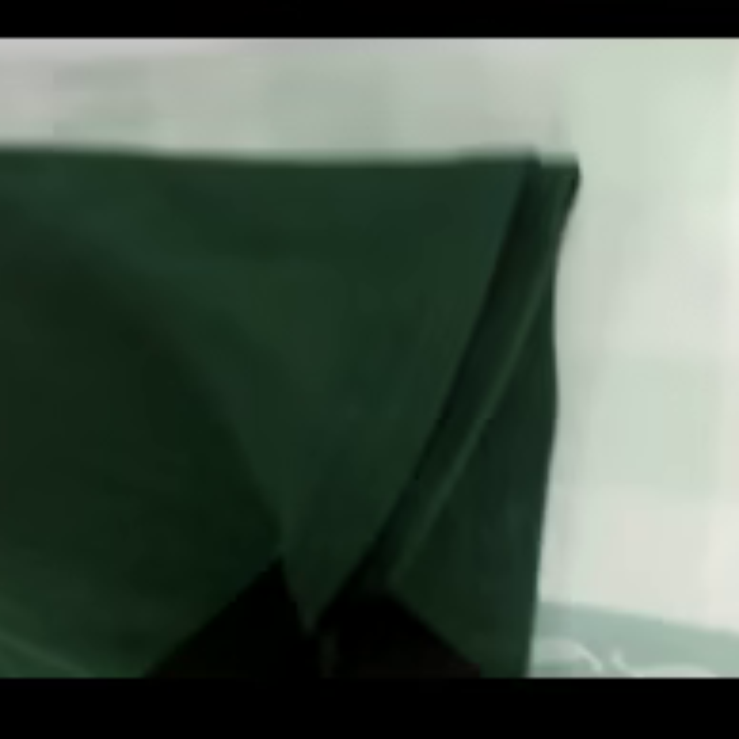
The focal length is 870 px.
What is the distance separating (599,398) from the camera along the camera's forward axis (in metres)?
0.234

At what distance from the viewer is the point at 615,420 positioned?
0.771ft

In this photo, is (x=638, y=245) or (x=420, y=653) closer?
(x=420, y=653)

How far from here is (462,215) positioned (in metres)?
0.232

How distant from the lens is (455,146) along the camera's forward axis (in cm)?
22.8

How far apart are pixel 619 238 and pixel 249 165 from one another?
0.342 ft

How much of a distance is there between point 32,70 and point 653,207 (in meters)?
0.189

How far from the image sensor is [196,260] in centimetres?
25.6

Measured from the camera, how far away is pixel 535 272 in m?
0.228

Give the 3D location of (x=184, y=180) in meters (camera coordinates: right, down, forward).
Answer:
(-0.055, -0.056, 0.259)

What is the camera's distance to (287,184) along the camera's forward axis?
24.9 cm

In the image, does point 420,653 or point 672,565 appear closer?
point 420,653

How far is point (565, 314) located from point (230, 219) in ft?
0.325

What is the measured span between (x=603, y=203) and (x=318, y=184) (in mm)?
77

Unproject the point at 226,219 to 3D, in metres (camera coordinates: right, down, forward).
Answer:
(-0.042, -0.044, 0.256)

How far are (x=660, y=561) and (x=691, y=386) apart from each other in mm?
52

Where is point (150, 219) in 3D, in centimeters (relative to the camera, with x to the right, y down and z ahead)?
(-6.6, -4.5, 26.1)

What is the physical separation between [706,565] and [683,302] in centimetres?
7.3

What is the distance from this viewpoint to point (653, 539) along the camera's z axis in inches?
9.57

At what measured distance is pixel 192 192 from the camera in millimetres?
259
